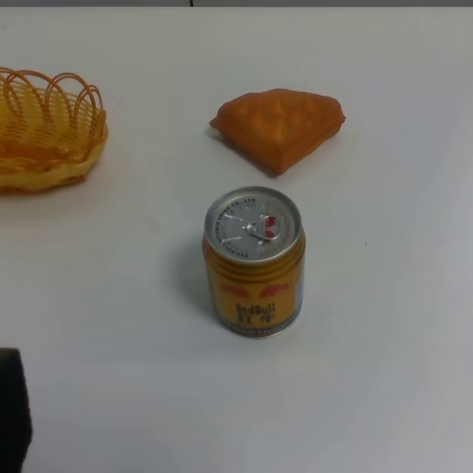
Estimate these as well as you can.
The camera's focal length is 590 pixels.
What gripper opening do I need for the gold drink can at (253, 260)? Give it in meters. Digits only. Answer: 0.061
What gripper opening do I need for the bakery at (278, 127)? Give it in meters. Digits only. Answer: 0.080
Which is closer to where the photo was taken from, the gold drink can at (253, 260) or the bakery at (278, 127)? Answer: gold drink can
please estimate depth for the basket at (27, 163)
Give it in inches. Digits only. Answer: 19.6
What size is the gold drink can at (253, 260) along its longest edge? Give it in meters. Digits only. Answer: 0.102
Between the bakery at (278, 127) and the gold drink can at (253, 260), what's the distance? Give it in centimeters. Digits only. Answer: 17.5
